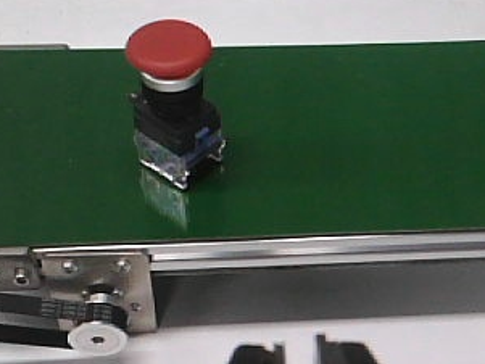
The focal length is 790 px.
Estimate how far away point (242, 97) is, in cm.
44.2
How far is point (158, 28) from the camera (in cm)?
35.6
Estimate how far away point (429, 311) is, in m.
0.44
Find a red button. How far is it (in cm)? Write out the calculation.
Position in the image: (165, 47)
Edge pixels: (126, 49), (211, 49)
Size in the image = 211 − 126 = 85 px
Real size ≈ 3.7 cm
Depth = focal length × real size ÷ size in the image = 790 × 3.7 ÷ 85 = 34.4 cm
